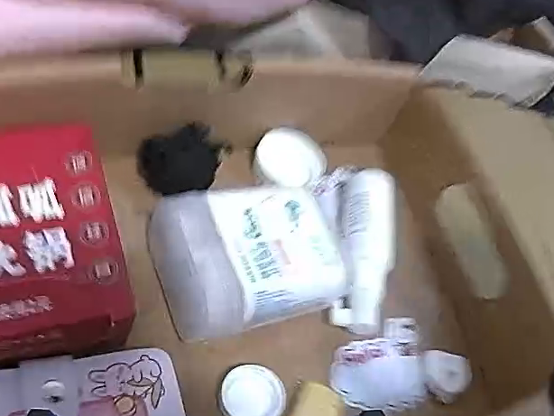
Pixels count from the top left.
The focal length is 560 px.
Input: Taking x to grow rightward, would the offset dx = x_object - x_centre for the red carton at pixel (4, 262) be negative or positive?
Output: negative
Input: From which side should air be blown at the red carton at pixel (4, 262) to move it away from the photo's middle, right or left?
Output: right
